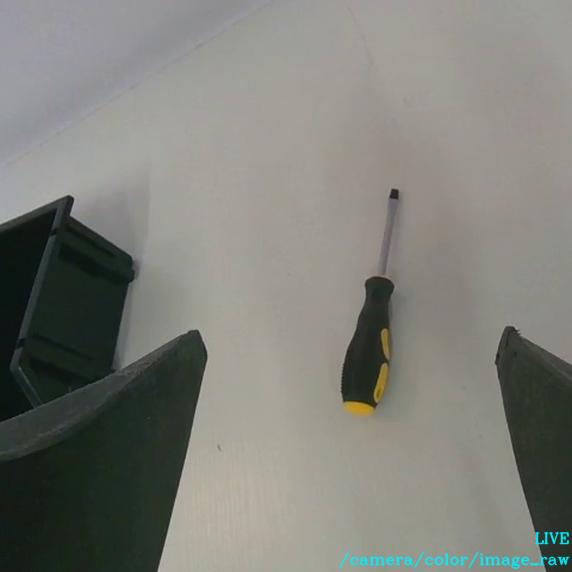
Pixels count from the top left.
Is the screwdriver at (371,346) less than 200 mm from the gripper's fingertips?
yes
